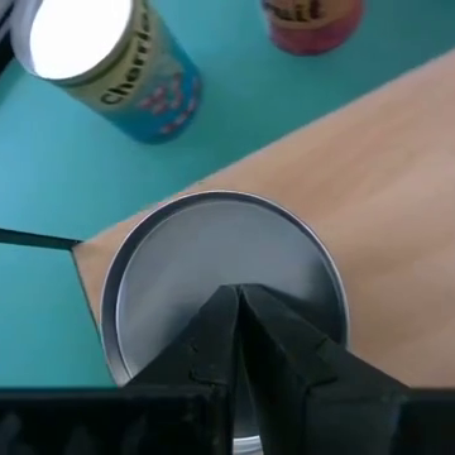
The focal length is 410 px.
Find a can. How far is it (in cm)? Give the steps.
Position in the image: (312, 24)
Edges: (269, 27), (355, 27)
Apparent span = 355 - 269 = 86 px
Physical span ≈ 4.9 cm
Distance = focal length · physical span / apparent span = 410 · 4.9 / 86 = 23.4 cm
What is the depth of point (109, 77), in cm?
19.4
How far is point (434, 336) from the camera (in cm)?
17.5
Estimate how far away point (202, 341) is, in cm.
7.3
